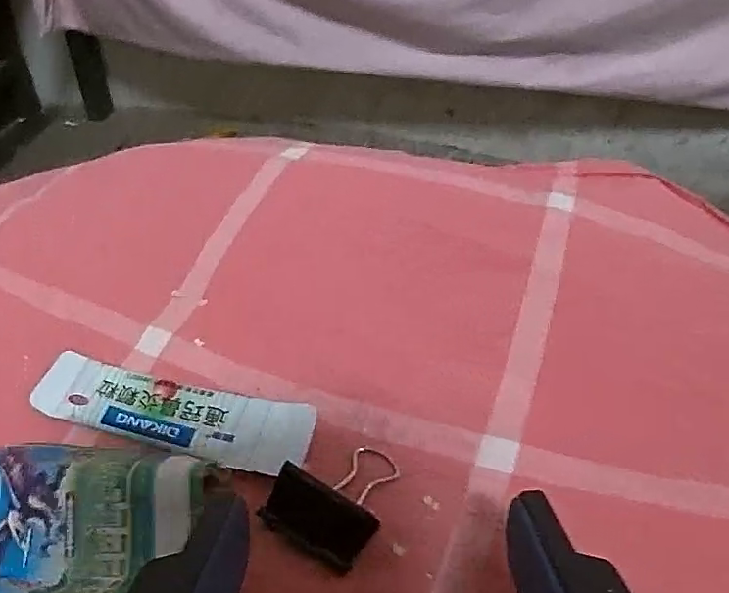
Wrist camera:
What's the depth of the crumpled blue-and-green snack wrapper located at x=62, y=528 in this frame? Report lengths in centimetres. 10.6 centimetres.
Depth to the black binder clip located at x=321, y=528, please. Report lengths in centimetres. 12.1 centimetres.
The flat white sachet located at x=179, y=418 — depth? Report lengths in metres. 0.148 metres.
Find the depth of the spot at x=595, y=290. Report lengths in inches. 6.9 inches.
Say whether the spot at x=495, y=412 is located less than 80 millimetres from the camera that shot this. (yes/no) No.
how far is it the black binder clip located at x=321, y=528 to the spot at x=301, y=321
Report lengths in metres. 0.067 metres.
